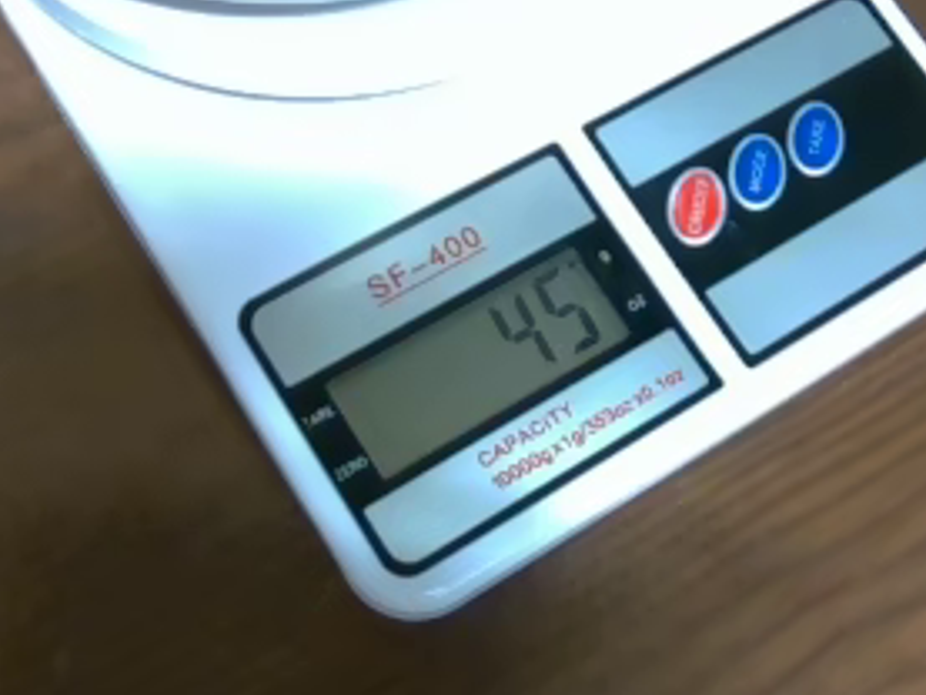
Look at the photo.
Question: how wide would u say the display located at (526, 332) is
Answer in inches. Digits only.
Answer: 0.7

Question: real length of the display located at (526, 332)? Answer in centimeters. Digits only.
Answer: 5.0

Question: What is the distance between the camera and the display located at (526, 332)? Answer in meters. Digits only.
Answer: 0.191

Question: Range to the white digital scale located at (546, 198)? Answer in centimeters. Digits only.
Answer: 19.7

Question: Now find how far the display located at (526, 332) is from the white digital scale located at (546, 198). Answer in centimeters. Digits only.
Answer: 2.6

